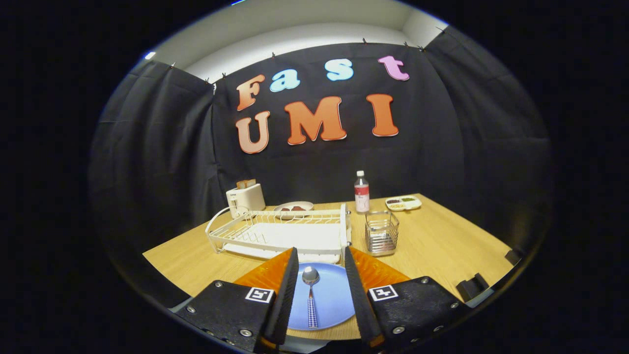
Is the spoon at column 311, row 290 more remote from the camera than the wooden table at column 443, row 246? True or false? False.
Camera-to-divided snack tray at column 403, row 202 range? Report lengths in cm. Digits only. 62
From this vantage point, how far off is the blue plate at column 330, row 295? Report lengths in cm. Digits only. 22
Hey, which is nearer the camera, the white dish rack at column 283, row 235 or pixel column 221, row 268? pixel column 221, row 268
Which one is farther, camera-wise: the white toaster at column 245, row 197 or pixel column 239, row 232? white toaster at column 245, row 197
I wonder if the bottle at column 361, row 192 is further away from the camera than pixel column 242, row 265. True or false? True.
